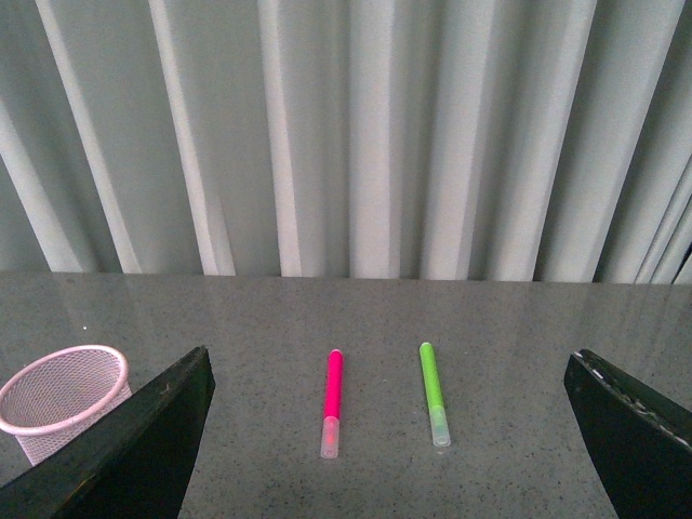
The picture puts point (x=52, y=98) at a depth of 22.5 inches.
As for point (x=13, y=398) and the green marker at (x=433, y=390), the farther away is the green marker at (x=433, y=390).
When point (x=300, y=251) and point (x=369, y=374) are compared by camera distance, the farther is point (x=300, y=251).
The picture puts point (x=608, y=478) at a depth of 3.4 inches.
Point (x=63, y=152) is at a depth of 24.0 inches.
